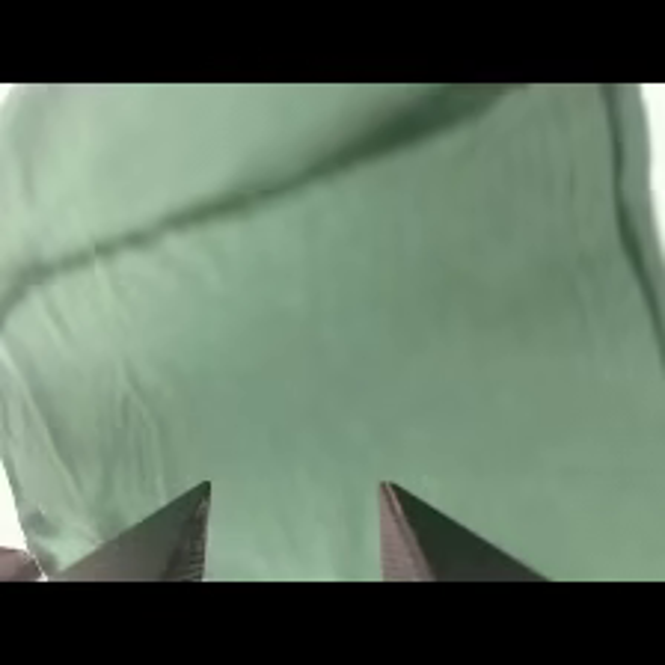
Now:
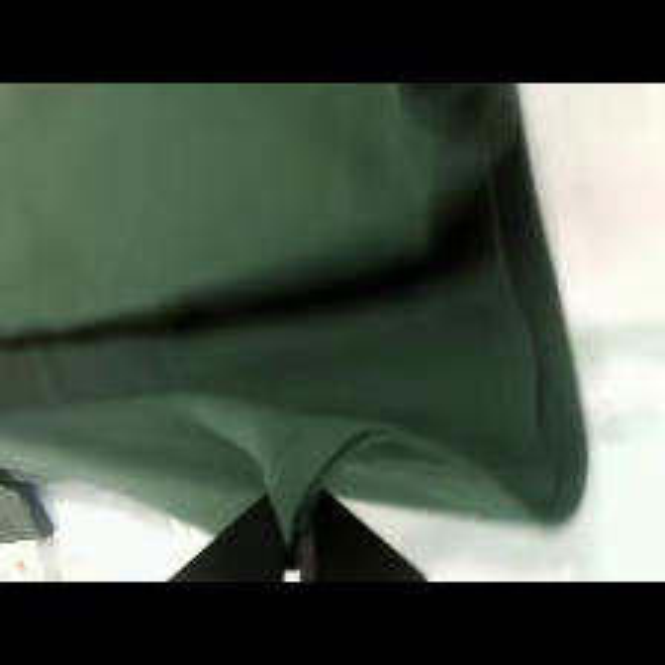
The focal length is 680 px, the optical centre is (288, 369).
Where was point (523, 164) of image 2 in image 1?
out of view
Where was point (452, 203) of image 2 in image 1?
out of view
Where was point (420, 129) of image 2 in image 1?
out of view
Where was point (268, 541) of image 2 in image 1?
on the gripper
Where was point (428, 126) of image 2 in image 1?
out of view
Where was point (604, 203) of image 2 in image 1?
out of view
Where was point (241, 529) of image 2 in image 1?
on the gripper
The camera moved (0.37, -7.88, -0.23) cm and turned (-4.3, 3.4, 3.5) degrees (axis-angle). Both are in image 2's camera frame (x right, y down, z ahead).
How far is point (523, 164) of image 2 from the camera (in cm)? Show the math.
In image 1: out of view, so can't triangulate
Depth by eye: about 18.6 cm
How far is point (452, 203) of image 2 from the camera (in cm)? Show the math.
In image 1: out of view, so can't triangulate
Depth by eye: about 20.6 cm
